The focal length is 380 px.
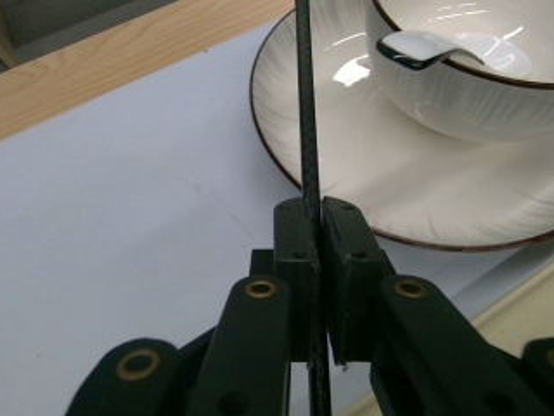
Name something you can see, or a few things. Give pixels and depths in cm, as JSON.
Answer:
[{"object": "plate", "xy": [393, 186], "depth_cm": 18.4}]

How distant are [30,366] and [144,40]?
9.42 inches

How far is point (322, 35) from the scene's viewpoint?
0.225 meters

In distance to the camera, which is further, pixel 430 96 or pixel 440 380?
pixel 430 96

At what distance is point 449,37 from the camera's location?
192 millimetres

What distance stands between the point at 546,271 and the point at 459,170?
0.193 ft

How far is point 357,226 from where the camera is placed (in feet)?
0.281

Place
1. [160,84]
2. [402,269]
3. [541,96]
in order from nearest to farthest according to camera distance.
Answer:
[541,96]
[402,269]
[160,84]

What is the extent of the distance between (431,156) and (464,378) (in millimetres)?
162

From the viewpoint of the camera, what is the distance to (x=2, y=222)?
0.200 metres

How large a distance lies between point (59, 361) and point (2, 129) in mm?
183

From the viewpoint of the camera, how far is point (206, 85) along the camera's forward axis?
237 mm

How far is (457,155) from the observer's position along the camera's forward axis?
0.625 feet

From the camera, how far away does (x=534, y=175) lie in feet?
0.588

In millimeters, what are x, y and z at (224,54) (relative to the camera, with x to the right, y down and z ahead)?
(-35, -102, 249)

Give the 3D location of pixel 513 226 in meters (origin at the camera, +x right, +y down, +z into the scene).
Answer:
(0.101, 0.008, 0.161)

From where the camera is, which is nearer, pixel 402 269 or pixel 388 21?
pixel 388 21

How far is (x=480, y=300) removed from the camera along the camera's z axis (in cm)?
16.4
